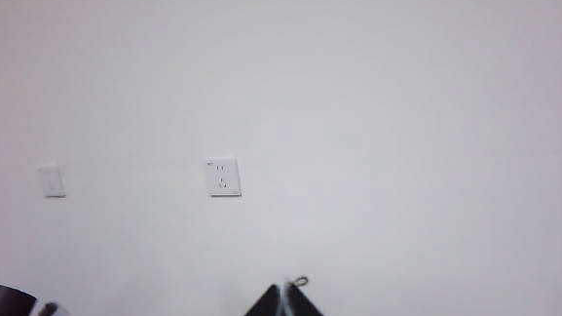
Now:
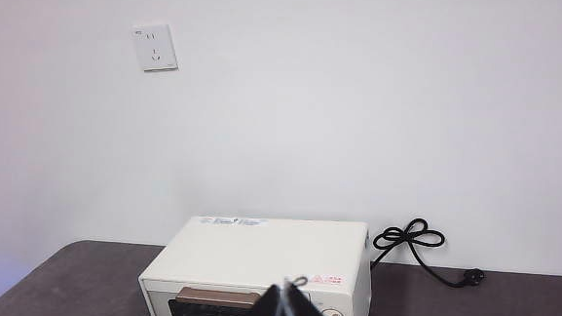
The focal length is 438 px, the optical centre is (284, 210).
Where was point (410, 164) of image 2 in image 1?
[463, 299]
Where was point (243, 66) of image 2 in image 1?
[300, 197]
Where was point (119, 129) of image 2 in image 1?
[181, 244]
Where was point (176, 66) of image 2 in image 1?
[240, 194]
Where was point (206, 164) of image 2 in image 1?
[259, 282]
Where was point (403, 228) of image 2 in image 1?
out of view
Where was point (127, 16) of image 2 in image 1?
[201, 150]
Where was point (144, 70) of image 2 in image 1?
[211, 195]
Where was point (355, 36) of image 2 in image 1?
[406, 177]
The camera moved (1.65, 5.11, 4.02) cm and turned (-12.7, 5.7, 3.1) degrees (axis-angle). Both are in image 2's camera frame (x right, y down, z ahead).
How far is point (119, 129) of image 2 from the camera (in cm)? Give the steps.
Same point in image 1: (181, 244)
Lens distortion: small
With the camera's turn undone = (181, 244) rotated by (12.7, -5.7, -3.1) degrees = (132, 153)
Disparity in y = 153 - 129 = 24 px
Pixels from centre = 153 - 210 = -57 px
Depth = (focal length × move down - pixels from centre × move ahead) / disparity = (438 × 5.11 - (-57) × 4.02) / 24 = (2238.18 - (-229.14)) / 24 = 2467.32 / 24 = 102.8 cm
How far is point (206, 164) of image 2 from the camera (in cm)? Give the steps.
Same point in image 1: (259, 282)
Lens distortion: small
With the camera's turn undone = (259, 282) rotated by (12.7, -5.7, -3.1) degrees = (217, 187)
Disparity in y = 187 - 164 = 23 px
Pixels from centre = 187 - 210 = -23 px
Depth = (focal length × move down - pixels from centre × move ahead) / disparity = (438 × 5.11 - (-23) × 4.02) / 23 = (2238.18 - (-92.46)) / 23 = 2330.64 / 23 = 101.3 cm
